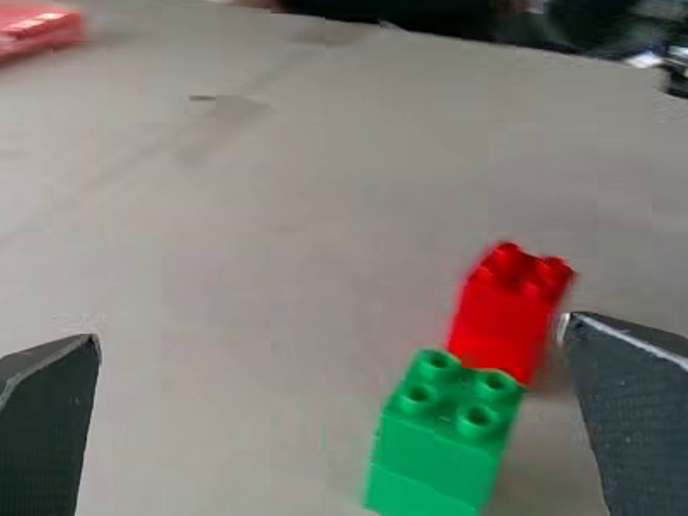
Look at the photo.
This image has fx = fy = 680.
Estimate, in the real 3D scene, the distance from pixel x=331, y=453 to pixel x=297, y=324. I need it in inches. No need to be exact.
The 3D distance between pixel x=331, y=453 and pixel x=297, y=324 comes to 3 inches.
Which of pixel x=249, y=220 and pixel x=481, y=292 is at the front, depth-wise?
Between pixel x=249, y=220 and pixel x=481, y=292, the lens is nearest to pixel x=481, y=292.
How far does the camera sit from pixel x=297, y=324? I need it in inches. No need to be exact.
In this image, the depth of pixel x=297, y=324 is roughly 10 inches.
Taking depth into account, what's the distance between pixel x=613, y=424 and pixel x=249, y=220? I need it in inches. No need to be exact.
The real-world distance between pixel x=613, y=424 and pixel x=249, y=220 is approximately 11 inches.
